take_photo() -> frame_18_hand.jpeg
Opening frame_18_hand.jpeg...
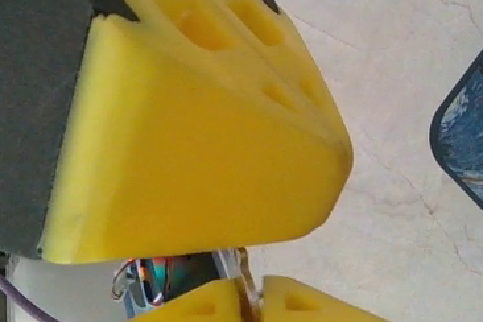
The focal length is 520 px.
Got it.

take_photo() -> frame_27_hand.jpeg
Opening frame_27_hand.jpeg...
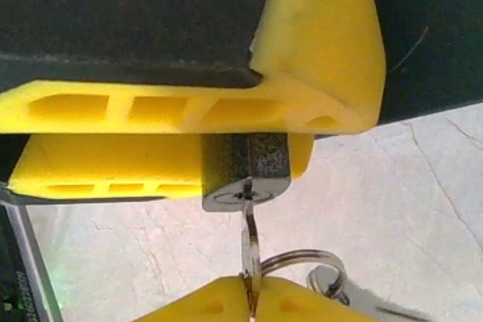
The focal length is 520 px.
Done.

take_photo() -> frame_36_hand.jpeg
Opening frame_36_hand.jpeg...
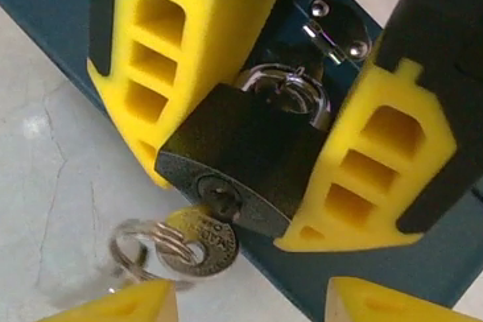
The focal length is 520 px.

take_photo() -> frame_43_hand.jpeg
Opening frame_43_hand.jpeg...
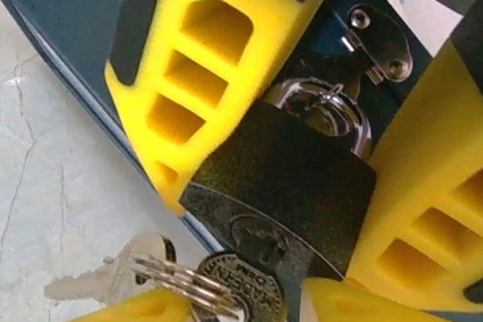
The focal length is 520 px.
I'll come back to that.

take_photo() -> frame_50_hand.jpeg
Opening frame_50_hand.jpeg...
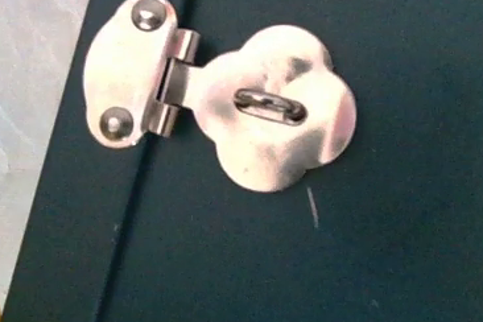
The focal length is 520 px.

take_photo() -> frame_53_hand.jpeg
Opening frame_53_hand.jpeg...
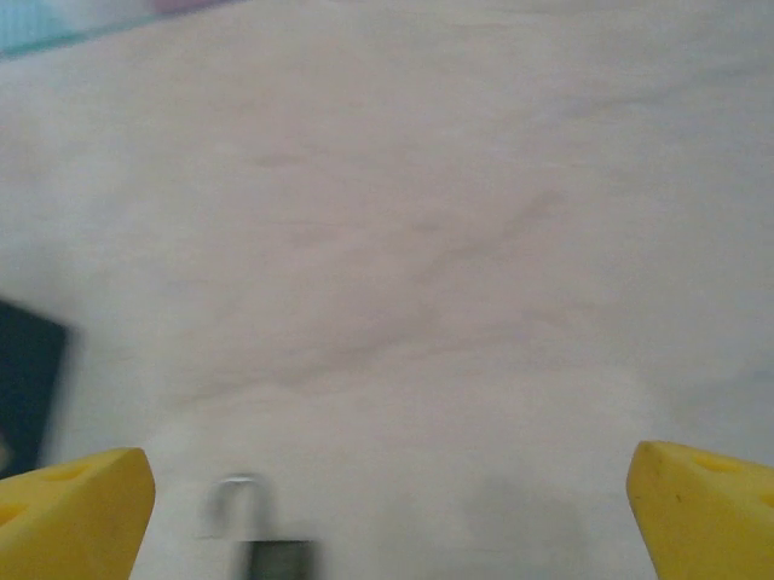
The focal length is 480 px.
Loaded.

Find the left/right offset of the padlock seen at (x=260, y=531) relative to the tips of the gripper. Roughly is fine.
Left by 6 cm
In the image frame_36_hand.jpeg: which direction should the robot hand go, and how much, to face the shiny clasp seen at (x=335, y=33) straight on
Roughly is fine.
Right by 2 cm, up by 3 cm
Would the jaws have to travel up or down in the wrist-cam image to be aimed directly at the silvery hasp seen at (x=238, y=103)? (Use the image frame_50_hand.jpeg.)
Up
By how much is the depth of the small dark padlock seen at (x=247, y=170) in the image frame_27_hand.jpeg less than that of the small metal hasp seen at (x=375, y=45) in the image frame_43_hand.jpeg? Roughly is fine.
3 cm
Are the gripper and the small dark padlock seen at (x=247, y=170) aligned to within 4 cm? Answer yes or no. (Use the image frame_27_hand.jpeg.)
Yes
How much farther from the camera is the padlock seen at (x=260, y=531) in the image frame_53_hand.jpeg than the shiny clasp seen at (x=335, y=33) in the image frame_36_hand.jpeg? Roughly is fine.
8 cm
